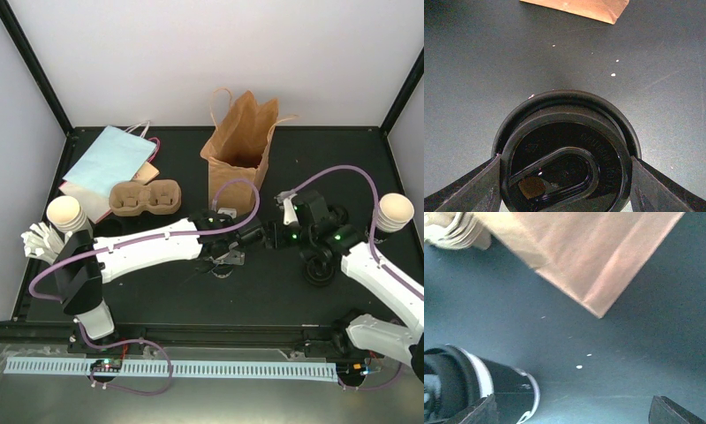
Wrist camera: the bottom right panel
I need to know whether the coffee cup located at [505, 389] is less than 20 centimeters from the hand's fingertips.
yep

